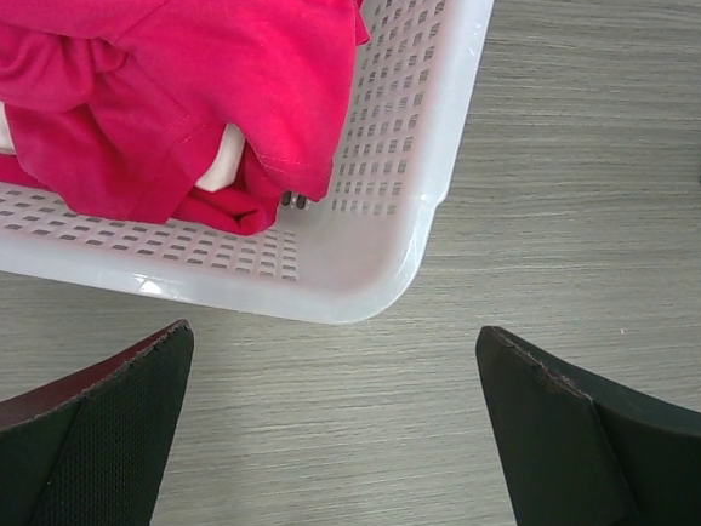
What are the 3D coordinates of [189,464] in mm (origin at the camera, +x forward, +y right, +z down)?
(305, -105, 131)

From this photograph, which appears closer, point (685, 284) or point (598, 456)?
point (598, 456)

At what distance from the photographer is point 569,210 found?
0.334m

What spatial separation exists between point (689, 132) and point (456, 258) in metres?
0.199

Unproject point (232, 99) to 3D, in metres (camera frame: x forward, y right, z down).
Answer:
(0.196, -0.049, -0.067)

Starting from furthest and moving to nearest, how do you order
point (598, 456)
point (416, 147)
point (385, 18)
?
point (385, 18) > point (416, 147) > point (598, 456)

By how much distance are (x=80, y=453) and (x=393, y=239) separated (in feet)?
0.481

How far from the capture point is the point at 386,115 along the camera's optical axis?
232mm

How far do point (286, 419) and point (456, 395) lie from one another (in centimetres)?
11.9

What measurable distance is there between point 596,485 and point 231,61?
0.185 metres

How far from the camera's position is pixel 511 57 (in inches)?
12.41

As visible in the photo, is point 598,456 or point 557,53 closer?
point 598,456

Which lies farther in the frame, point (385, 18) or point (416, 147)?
point (385, 18)

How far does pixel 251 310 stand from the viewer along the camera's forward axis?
19.7 centimetres

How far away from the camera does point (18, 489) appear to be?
0.067m

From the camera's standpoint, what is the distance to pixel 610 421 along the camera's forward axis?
76 millimetres

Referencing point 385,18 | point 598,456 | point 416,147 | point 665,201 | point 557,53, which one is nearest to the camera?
point 598,456

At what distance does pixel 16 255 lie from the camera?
0.179m

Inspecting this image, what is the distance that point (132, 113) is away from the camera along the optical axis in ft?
0.687

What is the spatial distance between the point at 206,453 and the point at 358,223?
18.7 centimetres

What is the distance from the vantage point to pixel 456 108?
20.1cm

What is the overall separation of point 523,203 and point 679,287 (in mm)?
147

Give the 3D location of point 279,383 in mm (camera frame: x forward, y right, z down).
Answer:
(310, -47, 79)
